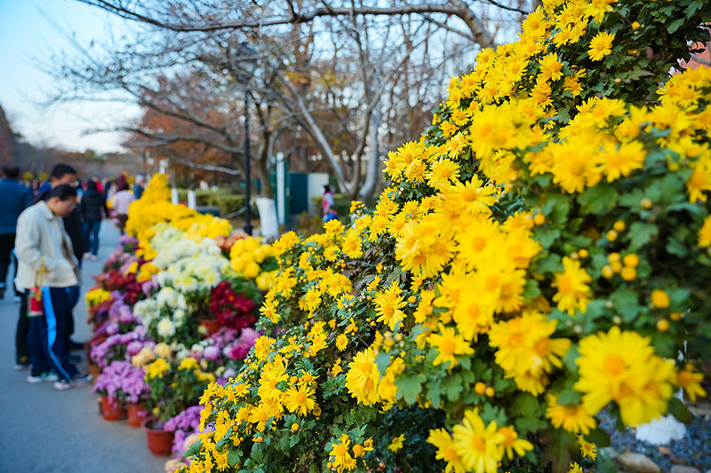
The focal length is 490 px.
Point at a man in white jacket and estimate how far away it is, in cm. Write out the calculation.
Position in the image: (52, 282)
Opposite edges: (52, 188), (58, 389)
Size in pixels = √((58 − 52)² + (389 − 188)²) = 201 px
Physical size ≈ 159.2 cm
Distance = focal length × physical size / size in pixels = 490 × 159.2 / 201 = 388.1 cm
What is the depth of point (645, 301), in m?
1.282
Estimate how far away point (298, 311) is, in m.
2.268
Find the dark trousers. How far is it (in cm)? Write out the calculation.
Position in the image: (51, 335)
Opposite edges: (48, 370), (52, 287)
Size in pixels = √((52 − 48)² + (370 − 287)²) = 83 px
Physical size ≈ 65.9 cm
Distance = focal length × physical size / size in pixels = 490 × 65.9 / 83 = 389.0 cm
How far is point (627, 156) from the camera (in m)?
1.334
